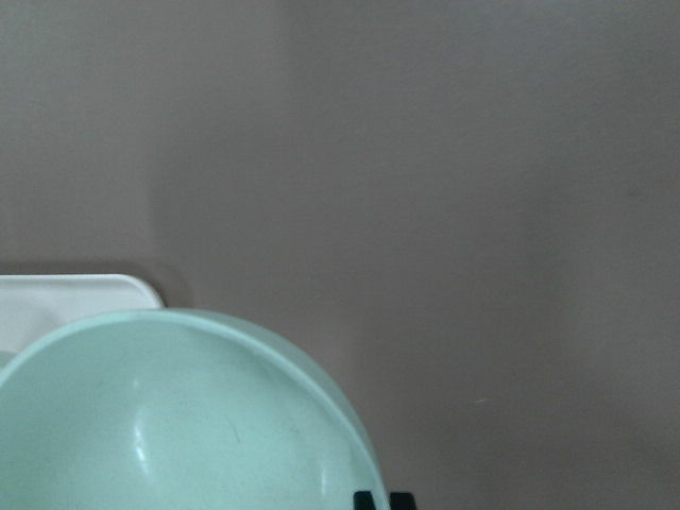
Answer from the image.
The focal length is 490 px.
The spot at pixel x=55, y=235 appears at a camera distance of 14.2 in.
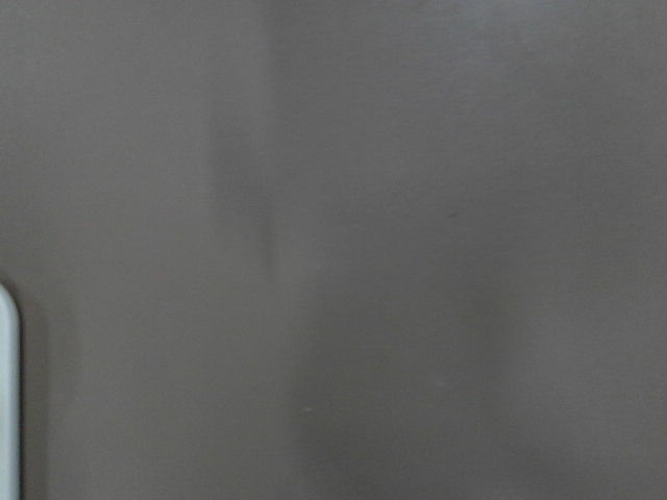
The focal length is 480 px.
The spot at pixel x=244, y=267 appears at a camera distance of 11.5 in.
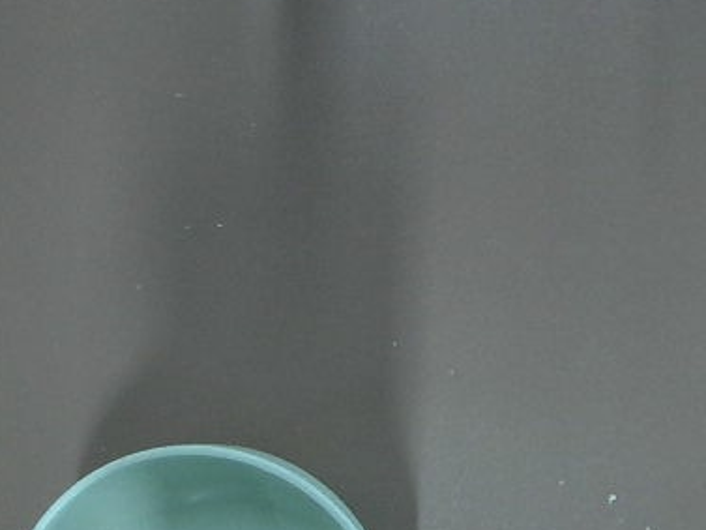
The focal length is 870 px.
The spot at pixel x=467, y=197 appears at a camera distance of 12.8 in.
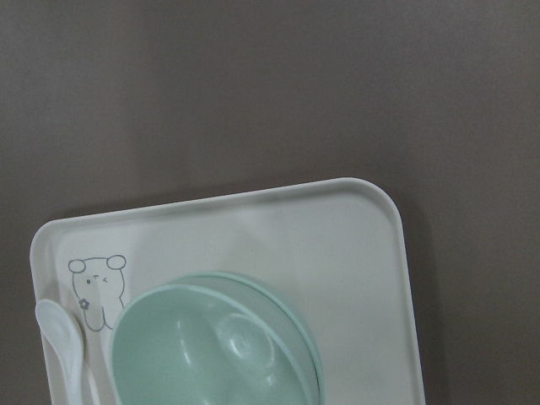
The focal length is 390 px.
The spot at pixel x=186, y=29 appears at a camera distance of 11.6 in.
